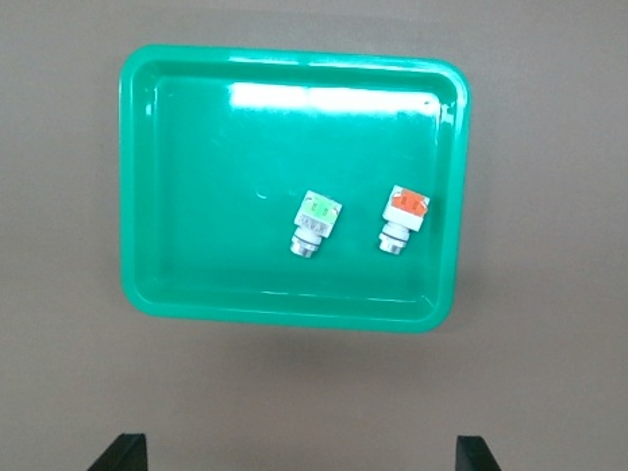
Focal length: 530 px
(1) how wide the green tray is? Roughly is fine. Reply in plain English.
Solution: 13 in wide.
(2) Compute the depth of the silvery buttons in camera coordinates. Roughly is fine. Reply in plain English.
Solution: It's roughly 20 in from the lens.
